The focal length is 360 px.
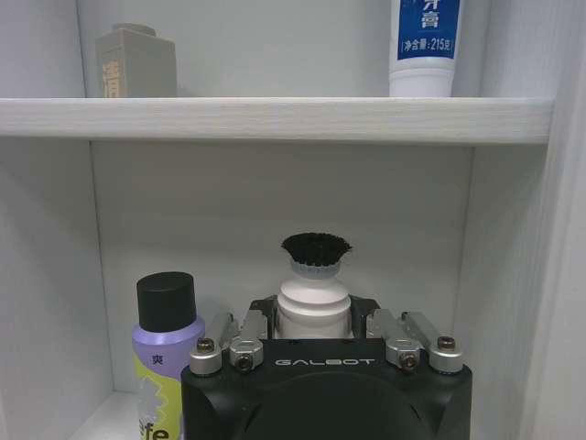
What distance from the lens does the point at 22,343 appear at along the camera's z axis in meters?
0.211

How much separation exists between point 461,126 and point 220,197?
16.9cm

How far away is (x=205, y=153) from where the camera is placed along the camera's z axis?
0.834 feet

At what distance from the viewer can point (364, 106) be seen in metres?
0.146

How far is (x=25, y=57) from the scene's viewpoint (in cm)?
20.4

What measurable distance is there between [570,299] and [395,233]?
125 mm

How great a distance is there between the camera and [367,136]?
0.149 meters

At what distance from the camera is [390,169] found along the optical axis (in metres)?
0.238

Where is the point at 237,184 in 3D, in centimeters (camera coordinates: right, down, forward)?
(-4.1, -2.8, 25.5)

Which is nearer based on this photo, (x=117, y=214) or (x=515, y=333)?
(x=515, y=333)

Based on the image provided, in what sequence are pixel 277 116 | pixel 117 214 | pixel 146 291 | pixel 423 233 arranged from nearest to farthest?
pixel 277 116, pixel 146 291, pixel 423 233, pixel 117 214

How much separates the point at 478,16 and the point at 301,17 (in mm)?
106

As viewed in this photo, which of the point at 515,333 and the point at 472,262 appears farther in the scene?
the point at 472,262

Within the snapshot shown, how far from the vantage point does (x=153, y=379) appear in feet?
0.691

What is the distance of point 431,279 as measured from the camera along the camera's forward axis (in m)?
0.246

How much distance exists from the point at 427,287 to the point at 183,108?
19.2 centimetres

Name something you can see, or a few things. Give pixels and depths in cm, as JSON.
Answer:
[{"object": "white bottle", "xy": [314, 307], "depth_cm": 18.1}, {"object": "purple bottle", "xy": [167, 362], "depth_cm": 20.9}]

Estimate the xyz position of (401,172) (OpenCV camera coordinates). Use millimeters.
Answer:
(71, -34, 237)
